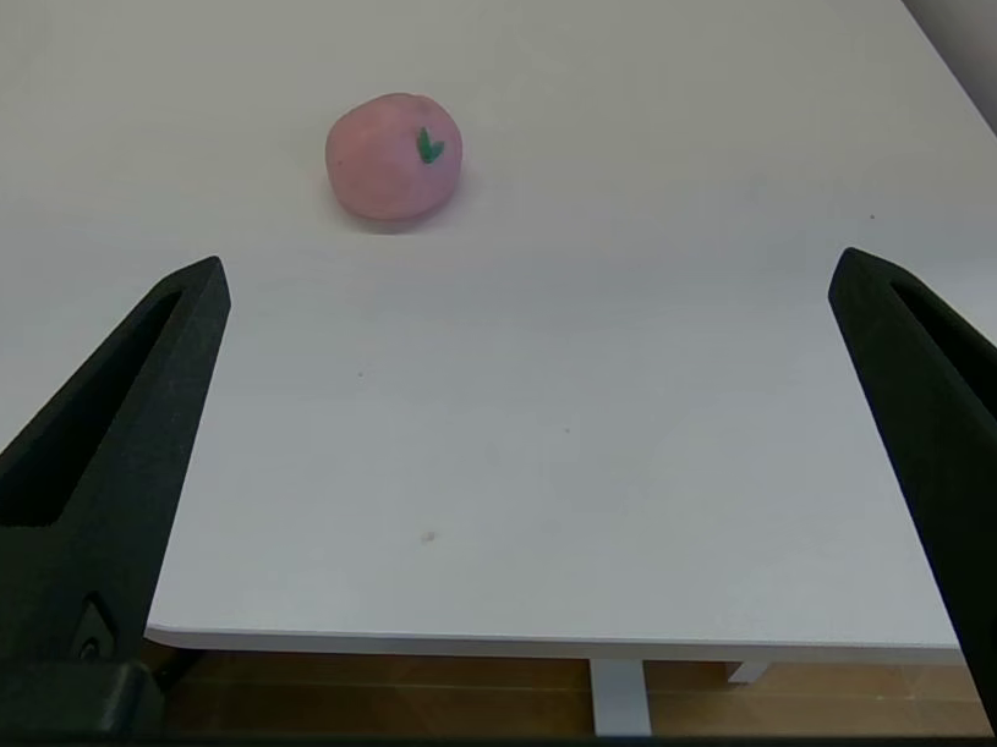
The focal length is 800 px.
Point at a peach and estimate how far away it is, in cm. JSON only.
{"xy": [394, 158], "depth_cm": 33.6}
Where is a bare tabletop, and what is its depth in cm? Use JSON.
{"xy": [526, 455], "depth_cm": 28.3}
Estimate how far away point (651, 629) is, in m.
0.242
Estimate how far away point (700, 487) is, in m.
0.278
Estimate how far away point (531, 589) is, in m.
0.249
